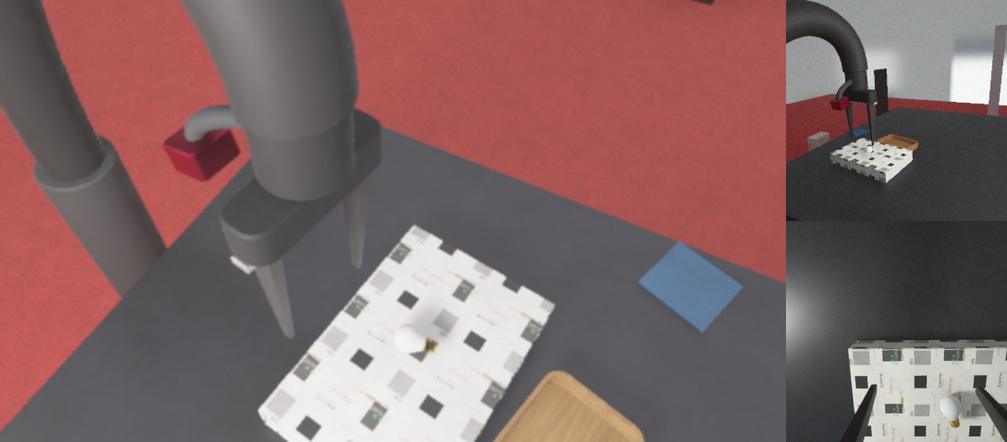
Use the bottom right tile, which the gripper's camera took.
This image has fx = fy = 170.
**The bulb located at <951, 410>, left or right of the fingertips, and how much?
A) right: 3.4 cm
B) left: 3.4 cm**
A) right: 3.4 cm

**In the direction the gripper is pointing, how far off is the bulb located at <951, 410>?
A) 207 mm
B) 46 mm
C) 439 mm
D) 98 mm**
B) 46 mm

